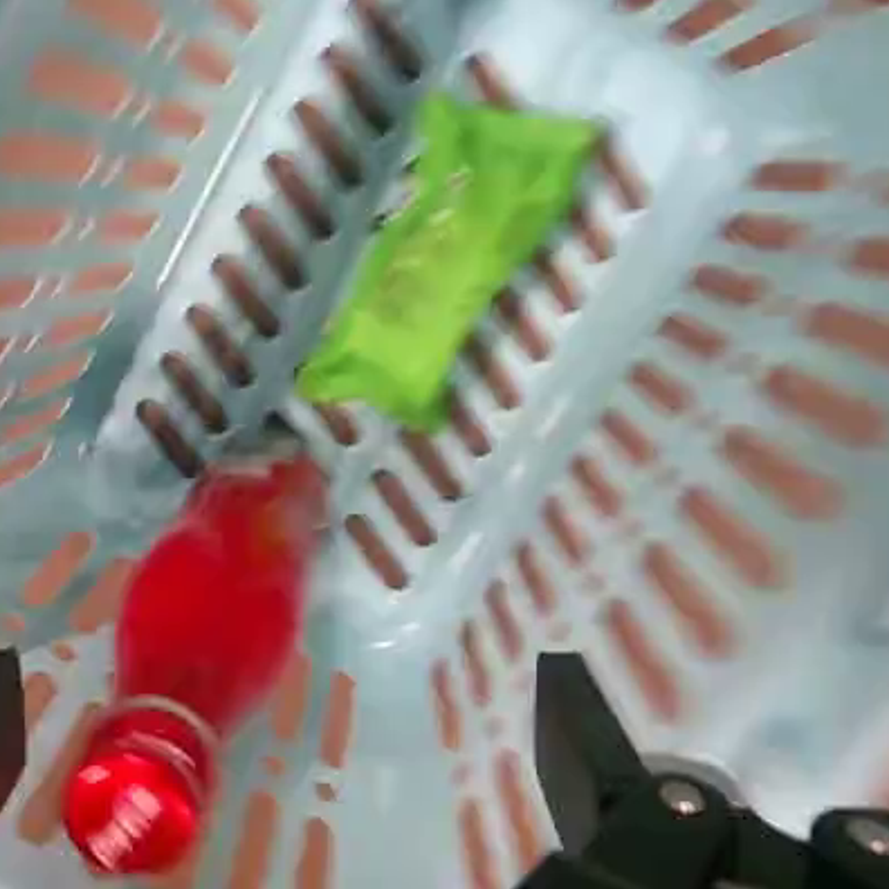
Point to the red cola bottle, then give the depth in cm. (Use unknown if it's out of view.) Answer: (198, 605), 21.3 cm
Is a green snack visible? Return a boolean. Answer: True
